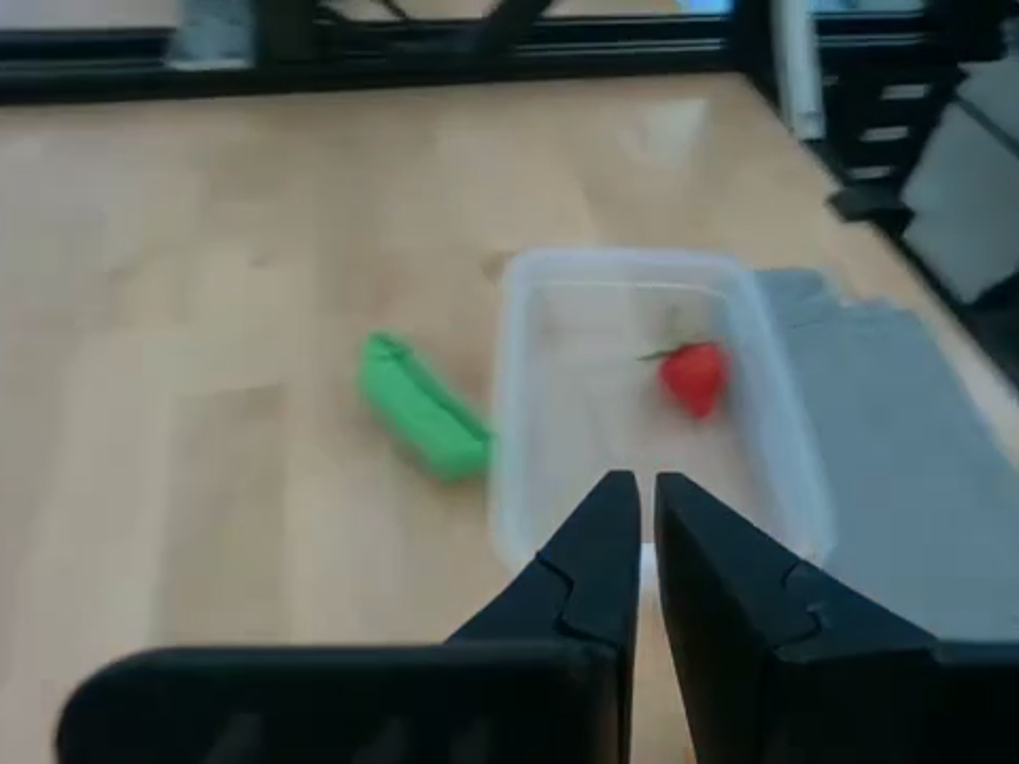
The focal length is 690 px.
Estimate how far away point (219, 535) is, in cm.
27.8
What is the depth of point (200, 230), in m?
0.398
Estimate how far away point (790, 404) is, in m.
0.285
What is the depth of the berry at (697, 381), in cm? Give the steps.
True span ≈ 3.7 cm
Edge pixels: (681, 345), (713, 414)
Span in pixels = √((713 − 681)² + (414 − 345)²) = 76 px
Depth = focal length × true span / span in pixels = 690 × 3.7 / 76 = 33.6 cm
